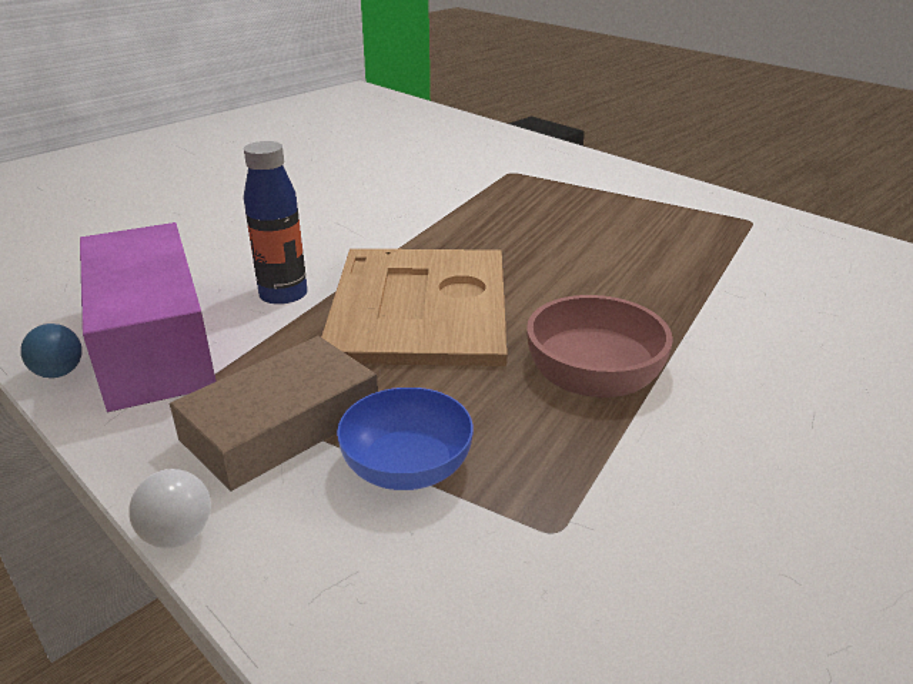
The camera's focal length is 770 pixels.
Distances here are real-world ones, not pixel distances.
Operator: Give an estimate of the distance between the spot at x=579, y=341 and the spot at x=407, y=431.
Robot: 168 millimetres
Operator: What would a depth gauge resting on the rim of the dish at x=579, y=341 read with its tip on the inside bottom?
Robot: 25 millimetres
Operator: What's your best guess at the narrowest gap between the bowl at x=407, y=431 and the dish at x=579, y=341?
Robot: 81 millimetres
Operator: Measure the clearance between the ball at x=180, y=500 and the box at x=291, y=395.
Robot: 19 millimetres
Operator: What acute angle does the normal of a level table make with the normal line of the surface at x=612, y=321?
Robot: 70 degrees
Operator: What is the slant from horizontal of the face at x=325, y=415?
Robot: 90 degrees
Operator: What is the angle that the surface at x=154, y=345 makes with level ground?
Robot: 90 degrees
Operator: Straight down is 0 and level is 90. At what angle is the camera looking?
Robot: 57 degrees
